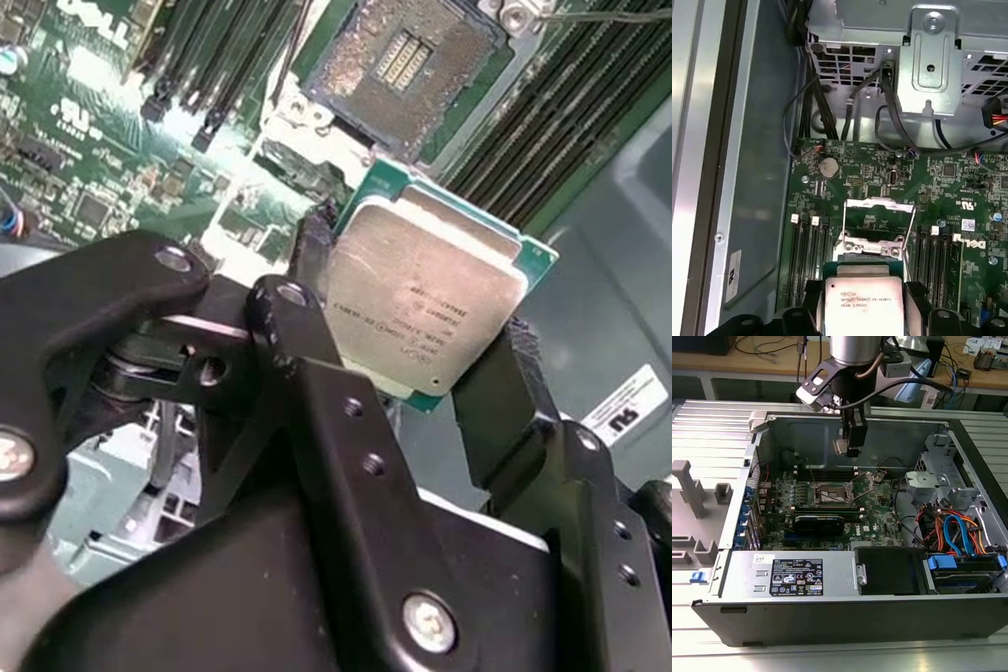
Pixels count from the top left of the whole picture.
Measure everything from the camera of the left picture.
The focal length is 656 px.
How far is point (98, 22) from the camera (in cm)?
23.3
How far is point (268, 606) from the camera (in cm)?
6.4
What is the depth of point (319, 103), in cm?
24.5
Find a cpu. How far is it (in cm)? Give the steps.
Position in the image: (432, 278)
Opposite edges: (335, 243), (496, 336)
Span in pixels = sqrt((496 - 335)**2 + (336 - 243)**2) = 186 px
Actual span ~ 4.3 cm
Depth = focal length * actual span / span in pixels = 656 * 4.3 / 186 = 15.2 cm
